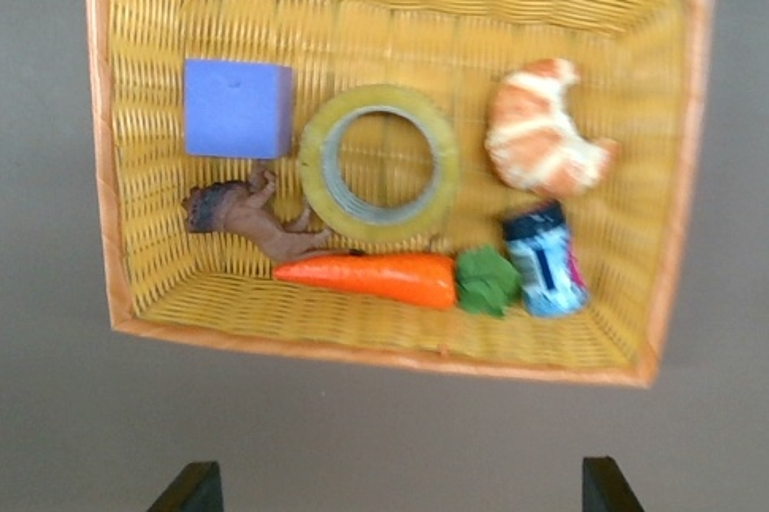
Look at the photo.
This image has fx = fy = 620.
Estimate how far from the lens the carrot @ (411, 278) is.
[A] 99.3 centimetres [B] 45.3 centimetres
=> B
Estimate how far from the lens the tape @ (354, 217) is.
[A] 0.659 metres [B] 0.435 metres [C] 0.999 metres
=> B
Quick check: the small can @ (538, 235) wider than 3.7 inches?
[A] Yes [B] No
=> B
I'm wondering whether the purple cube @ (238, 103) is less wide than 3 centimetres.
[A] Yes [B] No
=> B
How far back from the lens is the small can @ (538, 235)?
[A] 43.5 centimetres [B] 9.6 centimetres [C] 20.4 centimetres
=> A
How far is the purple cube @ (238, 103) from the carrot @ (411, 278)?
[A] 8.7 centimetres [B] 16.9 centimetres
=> B
